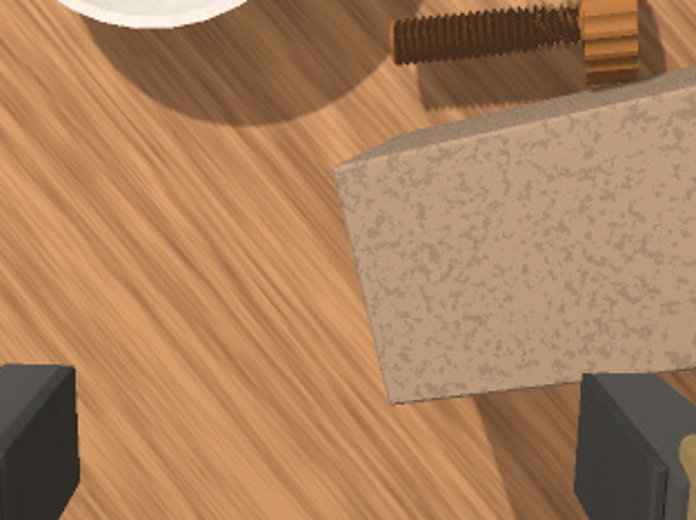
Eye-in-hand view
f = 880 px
Measured from the camera, the bolt @ (528, 27) is 206 mm away.
Comparing how far the surface at (141, 110) and the box @ (614, 232) are from the camera, the farther is the surface at (141, 110).
The image puts the surface at (561, 450) at a depth of 249 mm.
